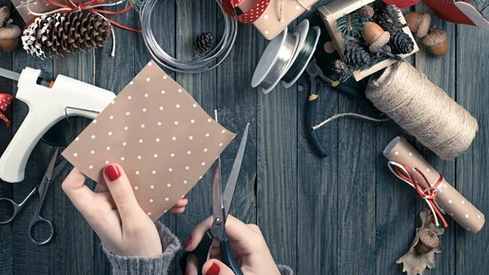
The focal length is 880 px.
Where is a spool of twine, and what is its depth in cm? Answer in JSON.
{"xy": [422, 109], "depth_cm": 101.6}
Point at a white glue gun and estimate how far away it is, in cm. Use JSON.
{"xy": [44, 112], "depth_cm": 100.9}
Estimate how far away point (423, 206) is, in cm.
108.3
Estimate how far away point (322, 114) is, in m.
1.070
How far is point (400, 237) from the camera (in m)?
1.085
